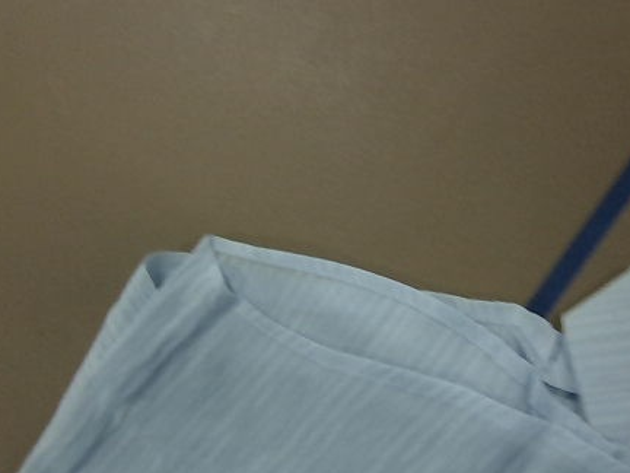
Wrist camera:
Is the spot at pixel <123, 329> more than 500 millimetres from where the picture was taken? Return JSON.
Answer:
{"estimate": false}
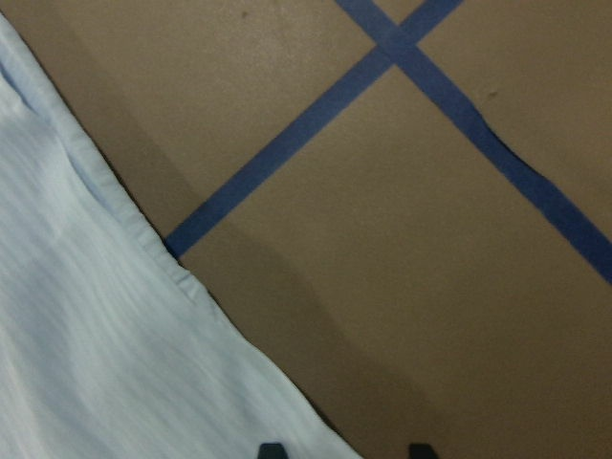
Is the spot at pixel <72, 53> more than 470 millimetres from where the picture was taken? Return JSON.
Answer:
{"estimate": false}
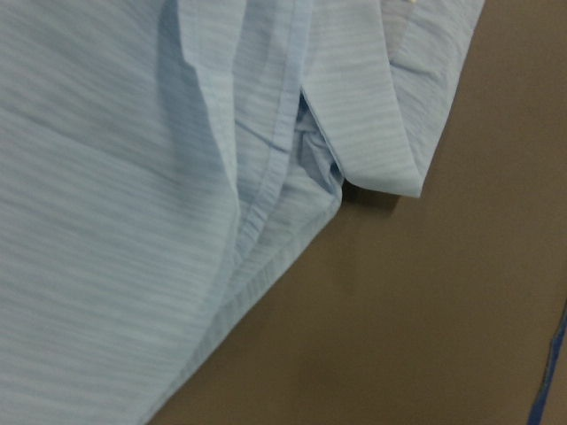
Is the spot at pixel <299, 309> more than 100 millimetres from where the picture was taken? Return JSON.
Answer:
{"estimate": true}
